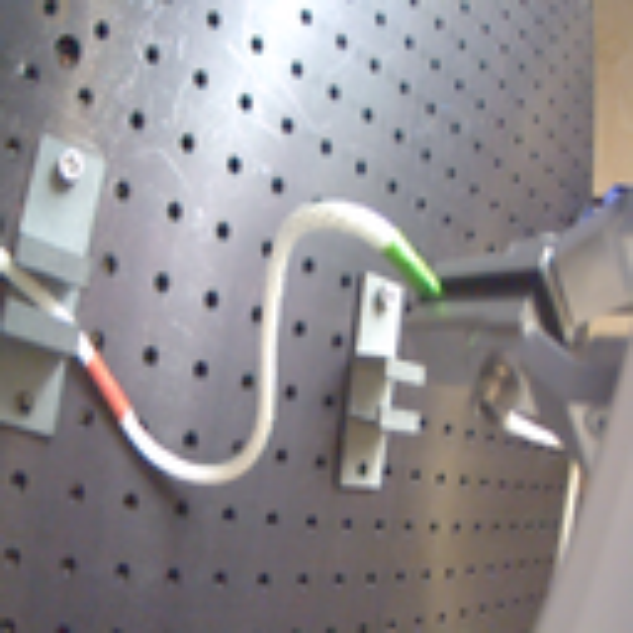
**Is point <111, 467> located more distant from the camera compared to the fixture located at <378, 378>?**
no

